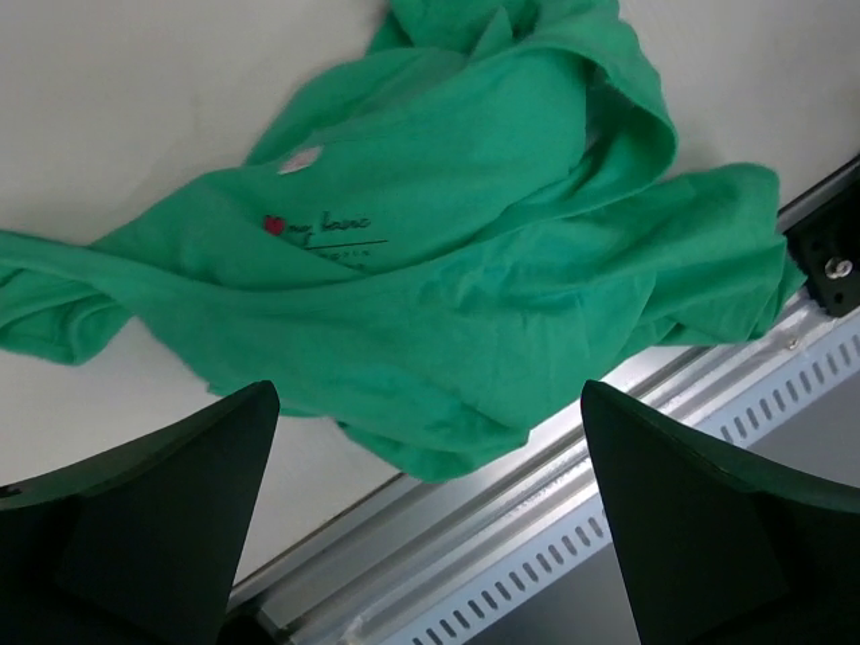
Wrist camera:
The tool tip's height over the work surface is 163 mm.
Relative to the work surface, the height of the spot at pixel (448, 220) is 77 mm.
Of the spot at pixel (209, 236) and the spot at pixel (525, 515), the spot at pixel (525, 515) is lower.
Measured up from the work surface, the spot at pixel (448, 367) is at 72 mm.
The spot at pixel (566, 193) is 52 mm above the work surface.
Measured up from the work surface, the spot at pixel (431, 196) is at 79 mm.
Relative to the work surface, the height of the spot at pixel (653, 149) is 48 mm.
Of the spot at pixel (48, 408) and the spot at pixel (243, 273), the spot at pixel (48, 408) is lower.
